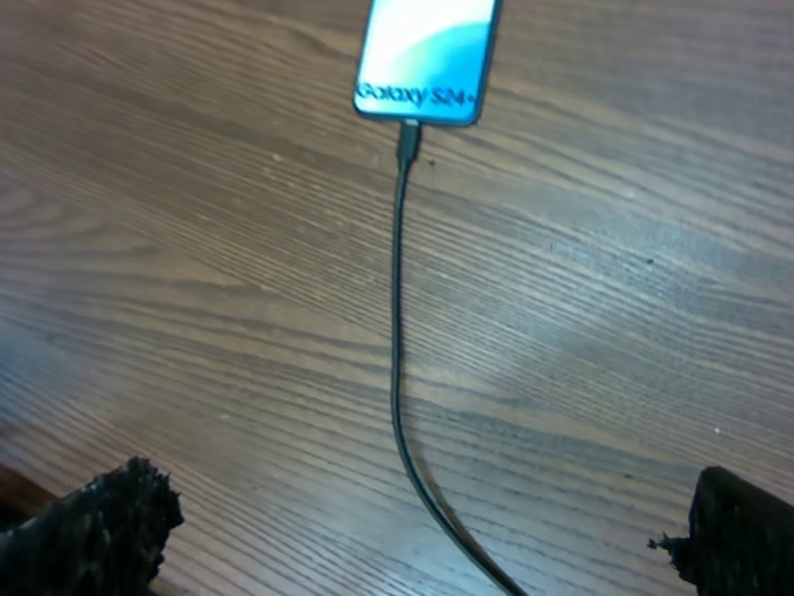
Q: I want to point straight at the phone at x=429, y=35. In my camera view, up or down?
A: up
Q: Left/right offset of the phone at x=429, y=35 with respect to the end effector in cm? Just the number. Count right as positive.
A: -0.4
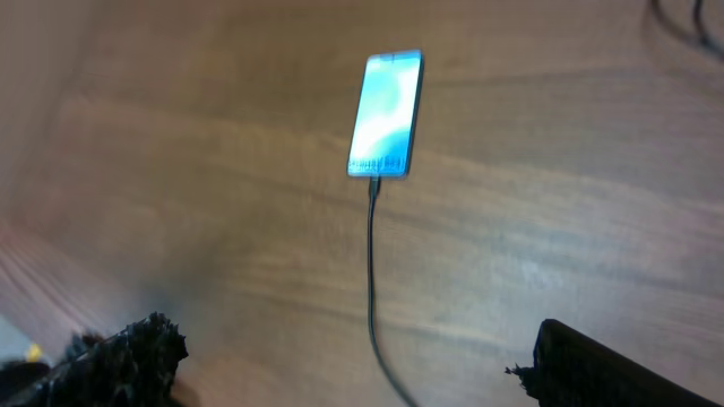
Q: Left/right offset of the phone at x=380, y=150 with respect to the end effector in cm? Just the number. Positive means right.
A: 2.3
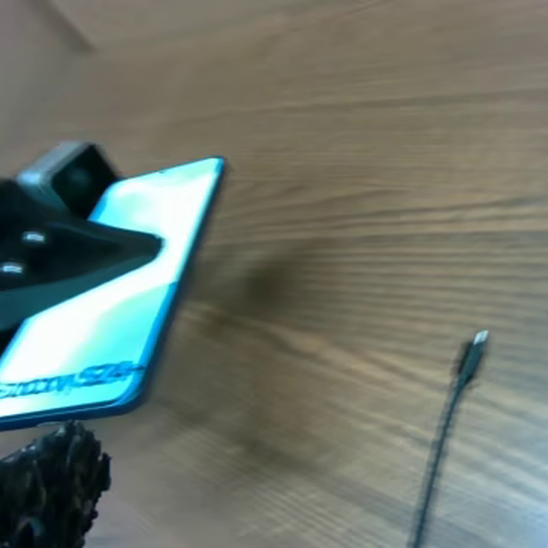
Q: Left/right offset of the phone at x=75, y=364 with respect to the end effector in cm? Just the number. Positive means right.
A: -10.4
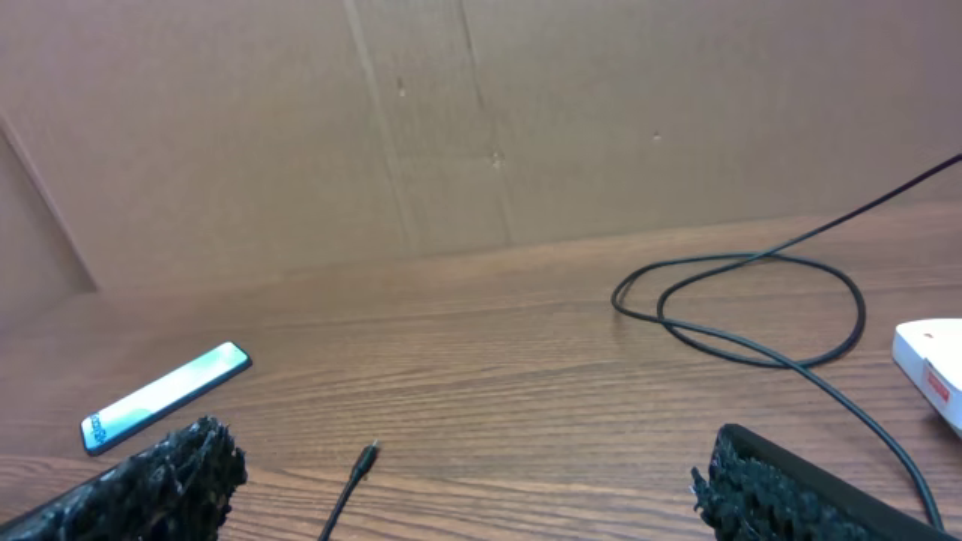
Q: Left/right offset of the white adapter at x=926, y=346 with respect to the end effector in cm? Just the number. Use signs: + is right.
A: 26.5
